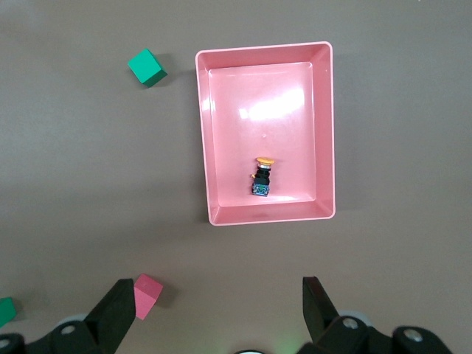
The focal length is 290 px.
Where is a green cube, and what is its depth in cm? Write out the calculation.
Location: (146, 66)
Edge pixels: (135, 76), (158, 60)
Span in pixels = sqrt((158 - 135)**2 + (76 - 60)**2) = 28 px
Real span ~ 5.5 cm
Depth = focal length * real span / span in pixels = 290 * 5.5 / 28 = 57.0 cm
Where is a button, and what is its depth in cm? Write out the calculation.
Location: (263, 178)
Edge pixels: (258, 195), (264, 157)
Span in pixels = sqrt((264 - 258)**2 + (195 - 157)**2) = 38 px
Real span ~ 8.2 cm
Depth = focal length * real span / span in pixels = 290 * 8.2 / 38 = 62.6 cm
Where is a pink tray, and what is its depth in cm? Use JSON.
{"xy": [206, 141], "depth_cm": 55.3}
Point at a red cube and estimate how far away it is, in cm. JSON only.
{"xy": [148, 296], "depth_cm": 63.0}
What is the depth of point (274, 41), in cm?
58.4
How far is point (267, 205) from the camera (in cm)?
63.8
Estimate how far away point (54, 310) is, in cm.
69.6
